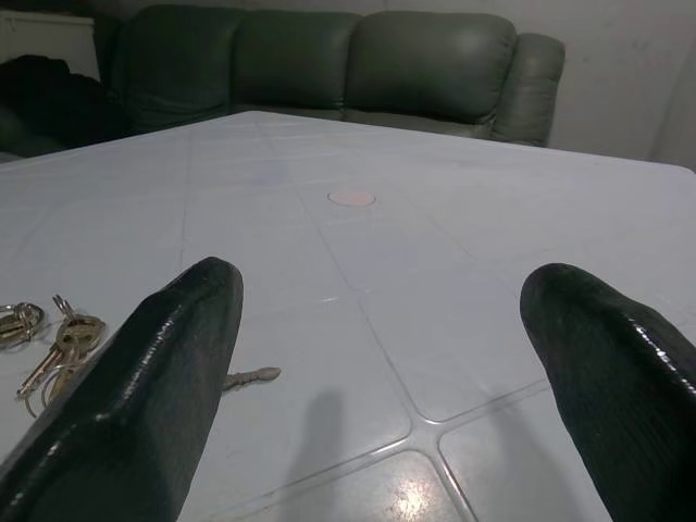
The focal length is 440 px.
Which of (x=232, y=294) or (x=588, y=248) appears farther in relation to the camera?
(x=588, y=248)

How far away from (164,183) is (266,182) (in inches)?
4.16

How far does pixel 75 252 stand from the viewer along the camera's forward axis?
1.018ft

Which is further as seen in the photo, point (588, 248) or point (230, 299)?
point (588, 248)

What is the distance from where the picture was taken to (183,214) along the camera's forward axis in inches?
15.10

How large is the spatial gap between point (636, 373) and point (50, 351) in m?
0.239

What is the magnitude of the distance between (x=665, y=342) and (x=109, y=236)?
357 millimetres

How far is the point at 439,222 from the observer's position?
401 millimetres

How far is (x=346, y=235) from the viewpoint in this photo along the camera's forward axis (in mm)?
363

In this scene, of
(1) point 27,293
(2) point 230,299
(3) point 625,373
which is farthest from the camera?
(1) point 27,293

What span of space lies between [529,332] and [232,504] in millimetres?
119

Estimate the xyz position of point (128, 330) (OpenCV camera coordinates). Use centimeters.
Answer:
(-3.3, 1.1, 6.6)

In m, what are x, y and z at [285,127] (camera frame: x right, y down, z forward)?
(-0.106, -0.221, 0.754)

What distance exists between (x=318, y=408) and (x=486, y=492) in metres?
0.075

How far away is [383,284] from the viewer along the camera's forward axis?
0.294m

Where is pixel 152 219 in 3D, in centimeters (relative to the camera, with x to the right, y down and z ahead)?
(-16.5, -3.2, 37.3)

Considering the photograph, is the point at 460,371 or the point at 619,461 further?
the point at 460,371

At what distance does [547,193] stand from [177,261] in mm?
405

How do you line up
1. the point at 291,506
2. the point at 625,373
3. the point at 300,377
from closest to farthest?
the point at 625,373 → the point at 291,506 → the point at 300,377

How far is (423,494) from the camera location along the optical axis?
16.1cm

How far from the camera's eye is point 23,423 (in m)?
0.177

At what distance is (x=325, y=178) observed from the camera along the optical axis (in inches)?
19.73

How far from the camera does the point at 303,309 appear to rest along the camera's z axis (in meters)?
0.262
